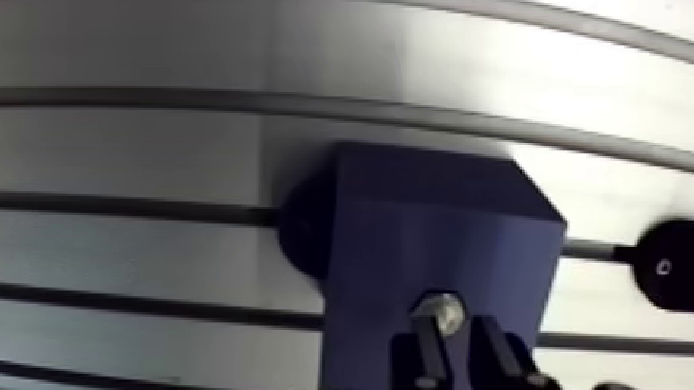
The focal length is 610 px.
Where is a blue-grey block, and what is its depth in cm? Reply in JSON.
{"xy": [449, 225], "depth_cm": 18.7}
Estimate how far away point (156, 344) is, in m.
0.291
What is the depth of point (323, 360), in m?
0.209
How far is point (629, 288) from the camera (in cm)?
27.6
